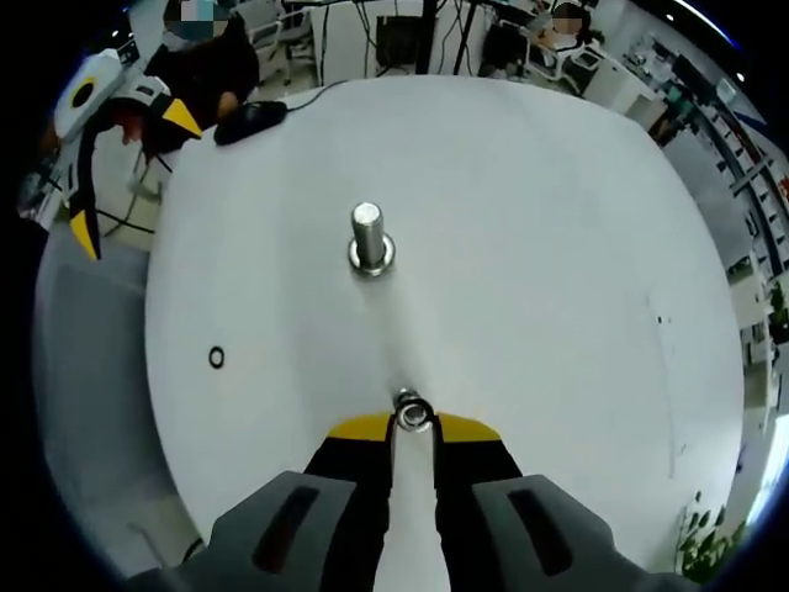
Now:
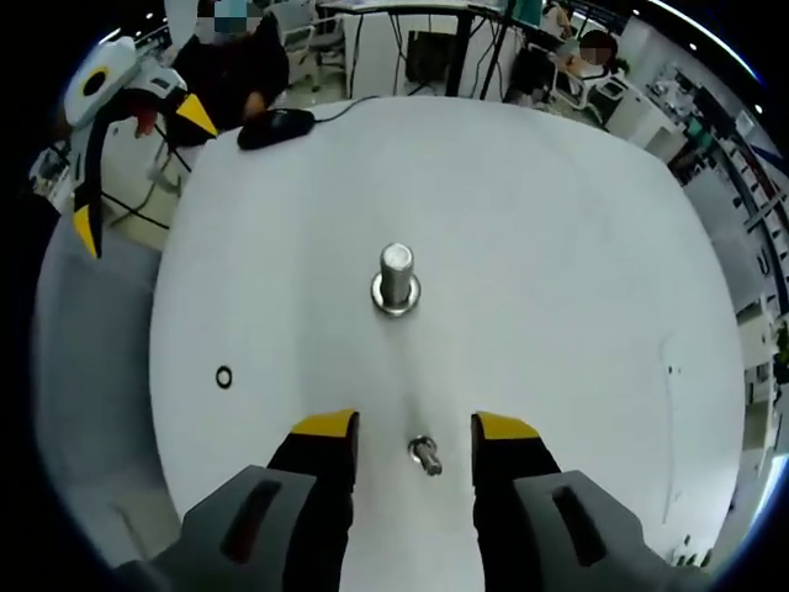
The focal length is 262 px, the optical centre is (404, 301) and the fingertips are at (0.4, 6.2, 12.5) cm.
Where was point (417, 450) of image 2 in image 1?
[403, 409]
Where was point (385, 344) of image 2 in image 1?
[365, 305]
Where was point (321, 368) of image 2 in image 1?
[306, 336]
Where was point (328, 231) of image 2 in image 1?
[305, 208]
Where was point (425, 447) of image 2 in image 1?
[412, 404]
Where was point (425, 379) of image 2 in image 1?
[407, 336]
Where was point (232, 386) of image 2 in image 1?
[225, 365]
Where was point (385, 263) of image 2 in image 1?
[355, 221]
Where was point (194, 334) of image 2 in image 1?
[186, 321]
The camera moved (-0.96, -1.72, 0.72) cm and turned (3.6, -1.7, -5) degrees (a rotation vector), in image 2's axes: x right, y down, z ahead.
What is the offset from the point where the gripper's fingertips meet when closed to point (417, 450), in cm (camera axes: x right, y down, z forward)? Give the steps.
Match in image 1: (403, 409)
Lens distortion: too large to triangulate
Depth by eye ≈ 15.3 cm
Right of the camera ≈ 0.9 cm
Down from the camera ≈ 9.8 cm
From the fingertips = (right, down, depth) - fingertips = (0.9, 9.8, 15.3) - (0.4, 6.2, 12.5) = (0.5, 3.6, 2.8) cm
Is that point where the fingertips would close? no
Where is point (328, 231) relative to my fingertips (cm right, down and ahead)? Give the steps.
Match in image 1: (305, 208)
Lens distortion: too large to triangulate
Depth by eye ≈ 21.9 cm
Right of the camera ≈ -6.7 cm
Down from the camera ≈ -6.2 cm
From the fingertips = (right, down, depth) - fingertips = (-6.7, -6.2, 21.9) - (0.4, 6.2, 12.5) = (-7.1, -12.4, 9.4) cm
Is that point where the fingertips would close? no
